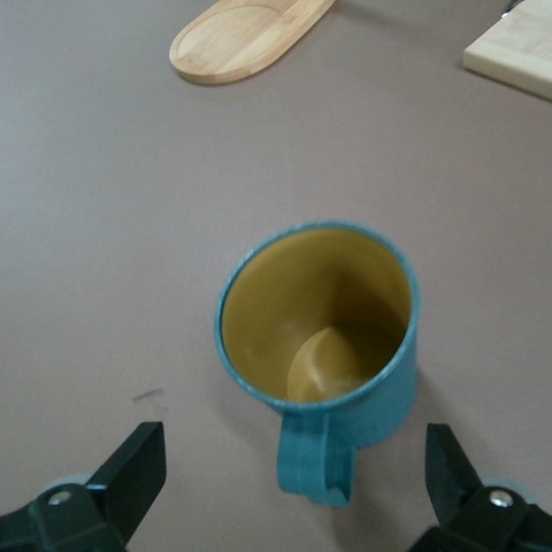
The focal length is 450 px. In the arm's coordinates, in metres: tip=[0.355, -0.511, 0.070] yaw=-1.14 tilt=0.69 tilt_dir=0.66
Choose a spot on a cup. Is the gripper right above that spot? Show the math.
Cup: at (317, 313)
Going straight down, the gripper lands at: (295, 449)
Error right in the picture ≈ -0.003 m
Error up in the picture ≈ 0.087 m
Picture right, in the arm's axes = (cos(yaw), sin(yaw)) = (cos(-1.14), sin(-1.14)) = (0.418, -0.909)
Picture up, in the arm's axes = (-sin(yaw), cos(yaw)) = (0.909, 0.418)
Move = error right × picture right + error up × picture up = -0.003 × (0.418, -0.909) + 0.087 × (0.909, 0.418) = (0.078, 0.039) m
Target = tip + move = (0.355, -0.511) + (0.078, 0.039) = (0.433, -0.472) m
Length of the move = √(0.078² + 0.039²) = 0.087 m
Lined up (within 0.02 m)? 0.087 ≥ 0.02, so no
